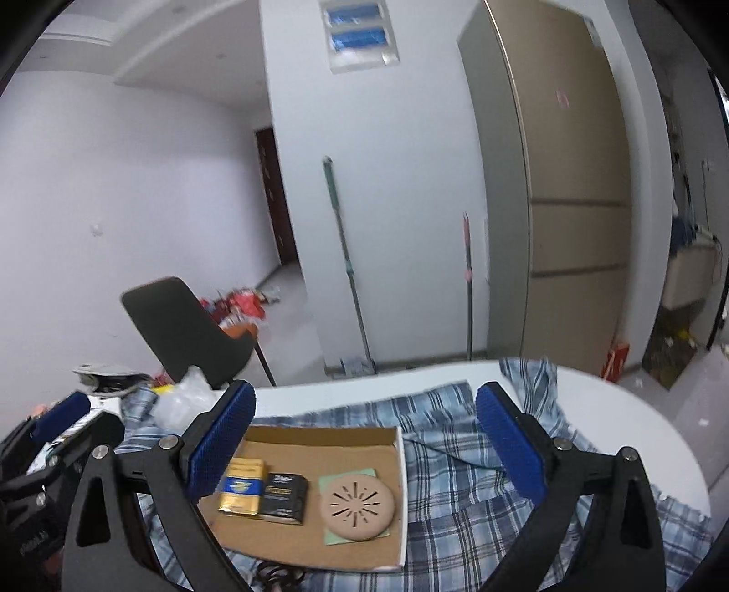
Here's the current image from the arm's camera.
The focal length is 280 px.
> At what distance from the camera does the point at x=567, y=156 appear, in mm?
The point at x=567, y=156 sits about 635 mm away.
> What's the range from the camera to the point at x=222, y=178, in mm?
Somewhere near 2672 mm.
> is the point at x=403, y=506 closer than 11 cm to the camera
no
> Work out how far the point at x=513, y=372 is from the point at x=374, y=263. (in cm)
approx 102.2 cm
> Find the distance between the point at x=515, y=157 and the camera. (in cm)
Maybe 75.9 cm.
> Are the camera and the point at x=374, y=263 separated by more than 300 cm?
no
